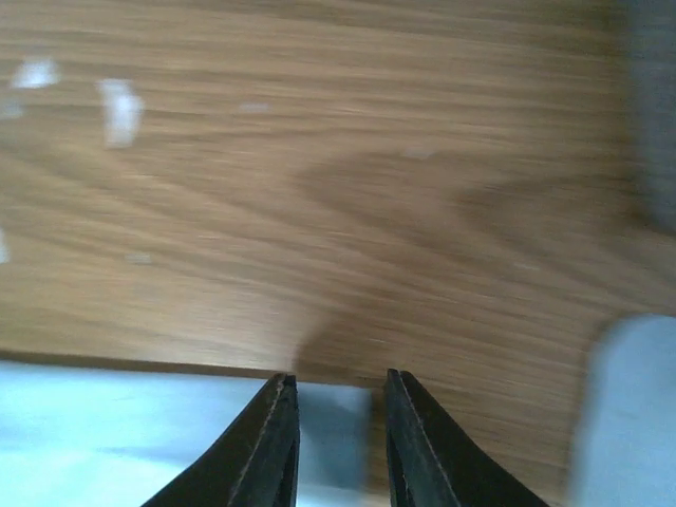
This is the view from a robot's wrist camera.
Q: distance camera the point at (x=150, y=104)
No need to be exact.
A: About 98 millimeters.
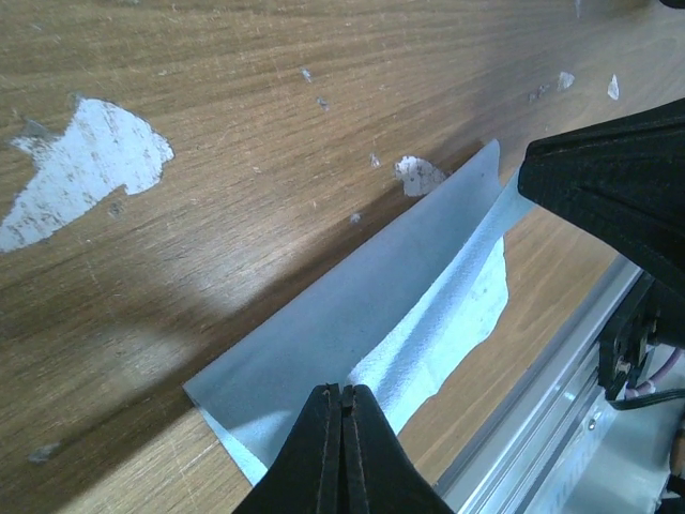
Q: distance camera the point at (x=339, y=232)
No need to be exact.
A: About 120 millimeters.
